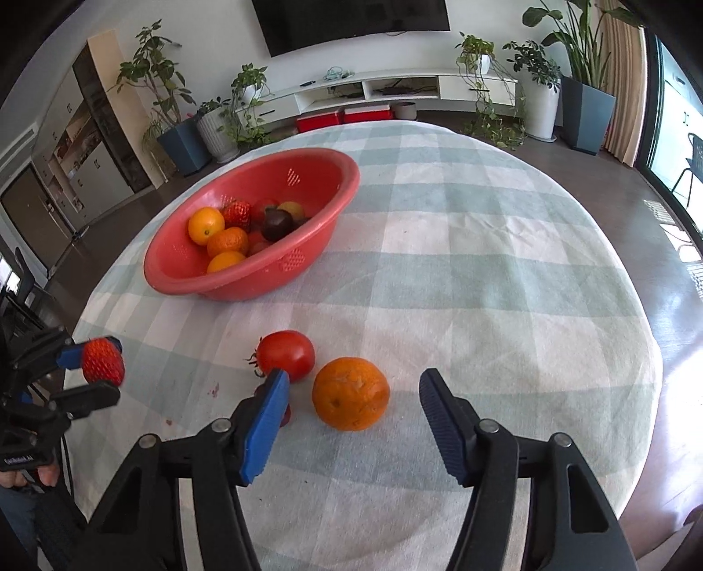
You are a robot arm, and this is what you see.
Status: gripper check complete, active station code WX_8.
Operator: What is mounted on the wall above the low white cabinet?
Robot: A dark flat-screen TV is on the wall above the low white cabinet.
Operator: Estimate depth: the tomato located at x=285, y=355. Answer in a sentence.
Robot: The camera is 139 mm from the tomato located at x=285, y=355.
Operator: How long would a straight line from pixel x=277, y=468 to pixel x=341, y=85 be? Tell me briefly.
Robot: Close to 2285 mm.
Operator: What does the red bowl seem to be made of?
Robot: Plastic
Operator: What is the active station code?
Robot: The active station code is WX_8.
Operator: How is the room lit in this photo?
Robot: Brightly, with daylight on the right
